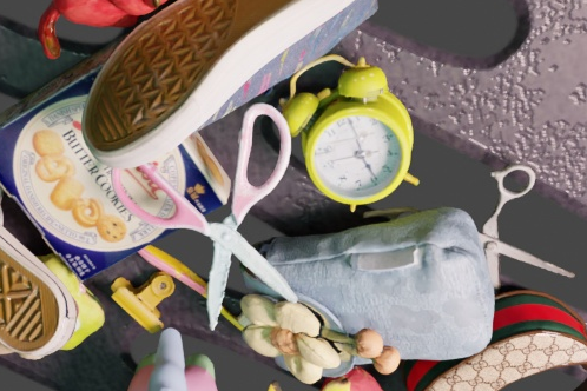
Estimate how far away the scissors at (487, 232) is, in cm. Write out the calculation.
Opposite edges: (366, 217), (528, 165)
Physical size parallel to the image plane ≈ 13.4 cm
Size in pixels = √((528 - 366)² + (217 - 165)²) = 170 px
Focal length ≈ 1080 px
Distance = focal length × physical size / size in pixels = 1080 × 13.4 / 170 = 85.1 cm
